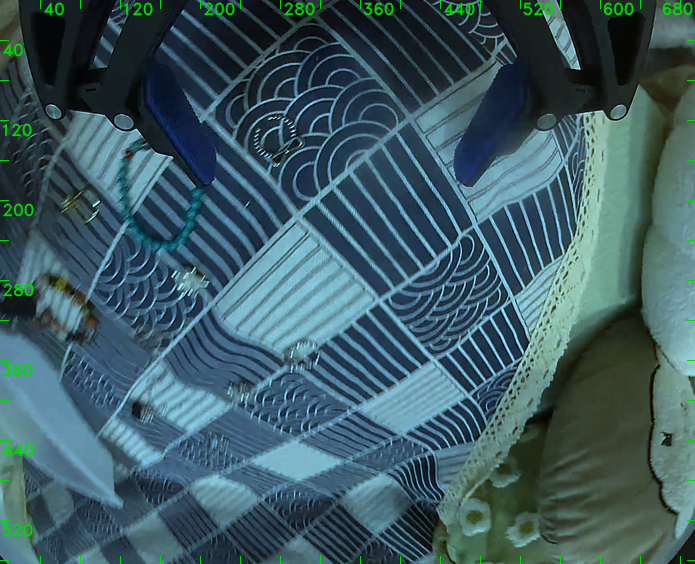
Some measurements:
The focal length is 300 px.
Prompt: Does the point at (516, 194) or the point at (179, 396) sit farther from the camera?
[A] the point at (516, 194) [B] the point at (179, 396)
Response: B

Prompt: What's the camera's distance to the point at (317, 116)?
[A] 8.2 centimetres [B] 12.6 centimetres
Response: B

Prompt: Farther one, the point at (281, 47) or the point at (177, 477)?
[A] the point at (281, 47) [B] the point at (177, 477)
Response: B

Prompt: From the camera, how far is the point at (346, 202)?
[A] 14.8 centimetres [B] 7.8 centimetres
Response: A

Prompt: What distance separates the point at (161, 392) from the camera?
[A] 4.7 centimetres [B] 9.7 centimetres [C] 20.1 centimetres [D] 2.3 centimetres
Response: C

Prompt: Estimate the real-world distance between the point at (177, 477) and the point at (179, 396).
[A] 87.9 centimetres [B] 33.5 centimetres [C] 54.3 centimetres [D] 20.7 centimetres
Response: D

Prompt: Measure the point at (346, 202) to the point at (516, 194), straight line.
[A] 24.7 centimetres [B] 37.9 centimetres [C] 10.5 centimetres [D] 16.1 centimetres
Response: C

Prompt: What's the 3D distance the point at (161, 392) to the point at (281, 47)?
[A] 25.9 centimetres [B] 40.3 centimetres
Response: A

